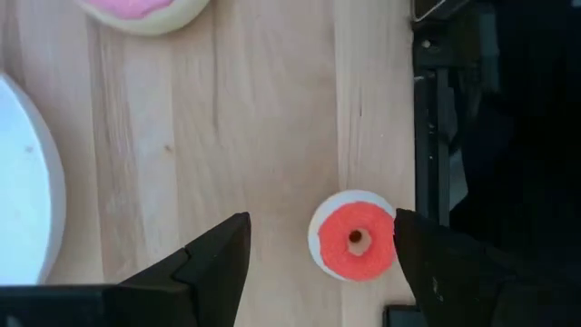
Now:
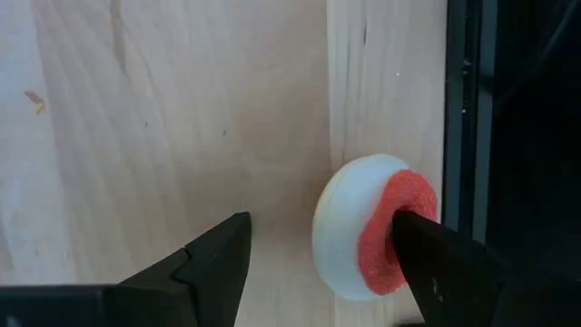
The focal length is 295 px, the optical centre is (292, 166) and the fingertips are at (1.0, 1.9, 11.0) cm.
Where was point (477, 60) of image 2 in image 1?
[436, 124]
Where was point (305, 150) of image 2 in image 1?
[321, 182]
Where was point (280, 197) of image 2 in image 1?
[304, 210]
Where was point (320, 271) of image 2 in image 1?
[315, 261]
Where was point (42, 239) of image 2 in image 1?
[163, 230]
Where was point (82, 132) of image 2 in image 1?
[191, 168]
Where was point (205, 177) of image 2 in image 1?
[260, 195]
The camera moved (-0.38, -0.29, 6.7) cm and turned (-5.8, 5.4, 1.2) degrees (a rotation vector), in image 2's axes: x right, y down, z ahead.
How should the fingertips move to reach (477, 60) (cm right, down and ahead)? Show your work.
Same point in image 1: (436, 124)
Lens distortion: small
Without the rotation = (436, 124) rotated by (5.8, -5.4, -1.2) degrees = (404, 93)
Parallax in x = 404 - 477 = -73 px
Pixels from centre = 404 - 292 = 112 px
Depth = (focal length × move right - pixels from centre × move ahead) / parallax = (295 × (-0.38) - 112 × 6.7) / (-73) = (-112.1 - 750.4) / (-73) = -862.5 / (-73) = 11.8 cm
Right of the camera = (x - centre x) × depth / focal length = (477 - 292) × 11.8 / 295 = 7.4 cm
Down from the camera = (y - centre y) × depth / focal length = (60 - 166) × 11.8 / 295 = -4.2 cm
From the fingertips = (right, down, depth) - fingertips = (7.4, -4.2, 11.8) - (1.0, 1.9, 11.0) = (6.4, -6.1, 0.8) cm
Would the fingertips close on that exact spot? no
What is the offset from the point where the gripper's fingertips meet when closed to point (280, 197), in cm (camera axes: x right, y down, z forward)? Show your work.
Same point in image 1: (304, 210)
Lens distortion: small
Without the rotation = (304, 210) rotated by (5.8, -5.4, -1.2) degrees = (277, 180)
Parallax in y = 180 - 197 = -17 px
Pixels from centre = 180 - 166 = 14 px
Depth = (focal length × move down - pixels from centre × move ahead) / parallax = (295 × (-0.29) - 14 × 6.7) / (-17) = (-85.55 - 93.8) / (-17) = -179.35 / (-17) = 10.5 cm
Right of the camera = (x - centre x) × depth / focal length = (280 - 292) × 10.5 / 295 = -0.4 cm
Down from the camera = (y - centre y) × depth / focal length = (197 - 166) × 10.5 / 295 = 1.1 cm
From the fingertips = (right, down, depth) - fingertips = (-0.4, 1.1, 10.5) - (1.0, 1.9, 11.0) = (-1.4, -0.8, -0.5) cm
Would the fingertips close on that exact spot? yes
